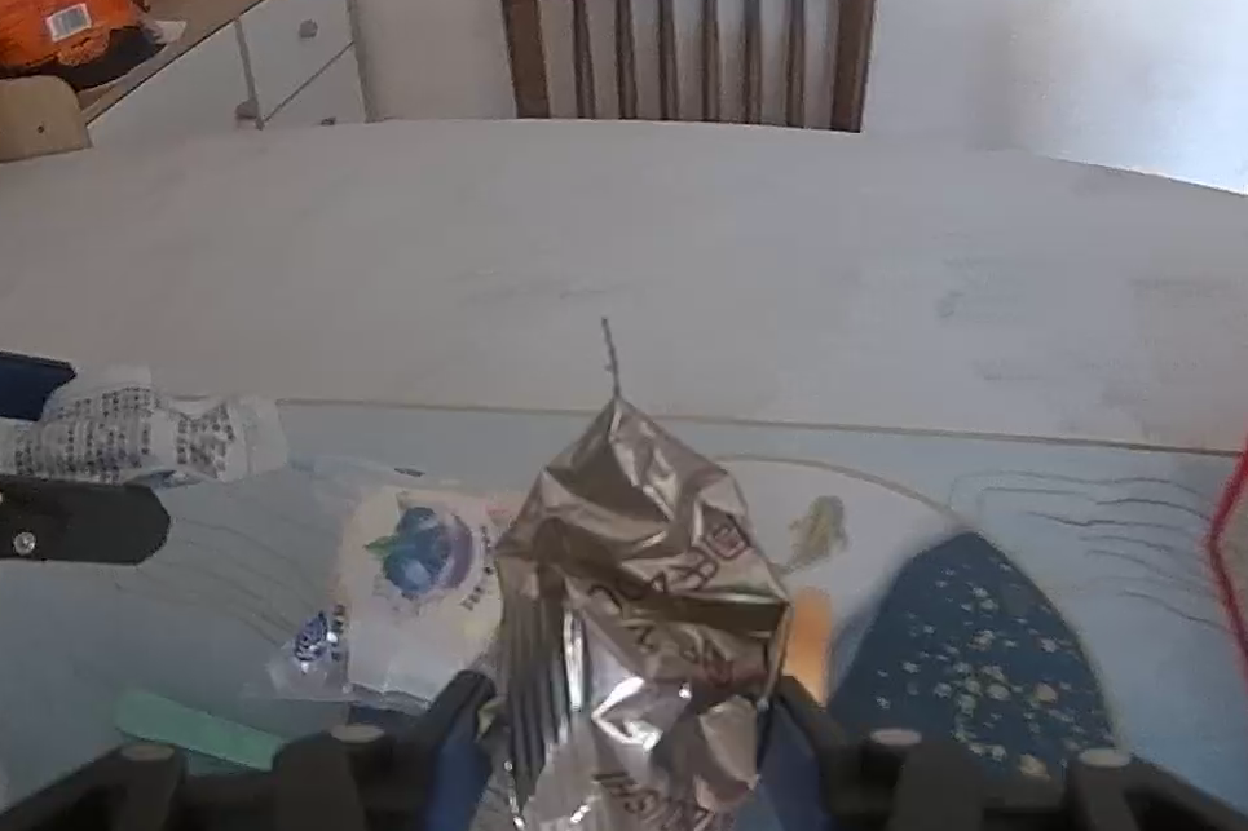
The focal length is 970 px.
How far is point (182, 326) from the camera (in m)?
0.467
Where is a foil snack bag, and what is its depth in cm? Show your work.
Position in the image: (642, 602)
Endpoints: (498, 673), (772, 677)
Size in the image = sqrt((772 - 498)**2 + (677 - 673)**2) = 274 px
Real size ~ 3.7 cm
Distance from the camera = focal length * real size / size in the image = 970 * 3.7 / 274 = 13.1 cm
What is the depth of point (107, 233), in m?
0.556
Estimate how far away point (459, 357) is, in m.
0.433
